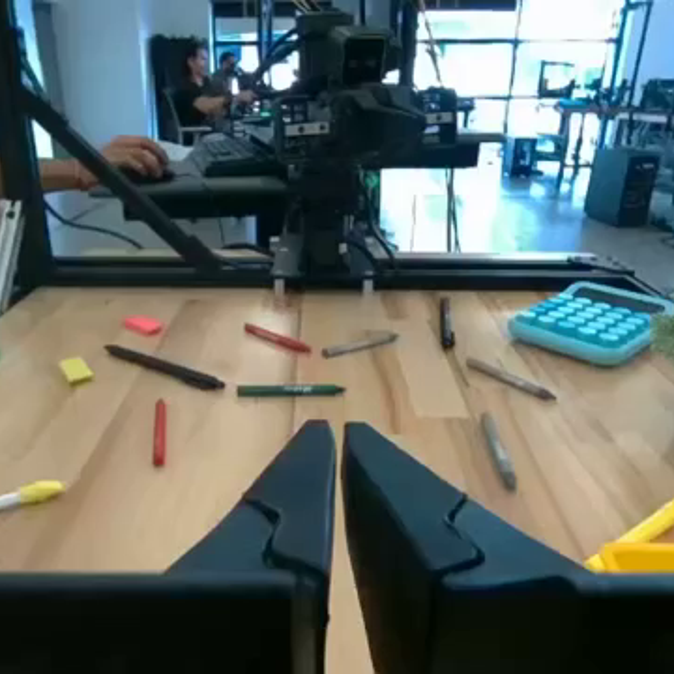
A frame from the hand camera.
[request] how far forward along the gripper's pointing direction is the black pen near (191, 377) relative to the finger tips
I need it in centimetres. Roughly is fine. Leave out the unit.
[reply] 37
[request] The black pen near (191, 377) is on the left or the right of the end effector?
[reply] left
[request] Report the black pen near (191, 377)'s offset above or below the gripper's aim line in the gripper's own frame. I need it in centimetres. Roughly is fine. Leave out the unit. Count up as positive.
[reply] -15
